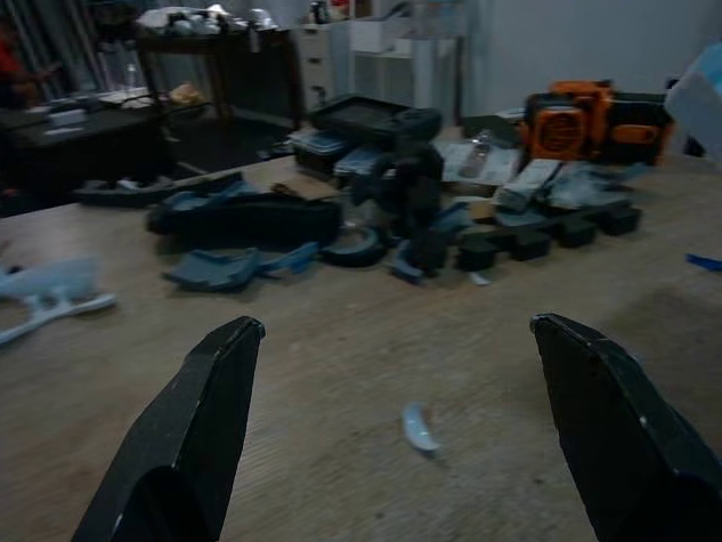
the point at 224,352 ↔ the point at 46,471 distance (centimeters): 25
the point at 155,312 ↔ the point at 301,341 distance (centimeters): 14
the point at 464,171 ↔ the point at 380,178 distance (centimeters): 15
nearer the camera, the point at 327,406 or the point at 380,178: point at 327,406
the point at 301,341 range from camera (centimeters): 34
the point at 155,312 observed depth (centimeters): 39
the point at 464,171 depth (from camera) (centimeters): 54
deeper of the point at 224,352 and the point at 46,471: point at 46,471
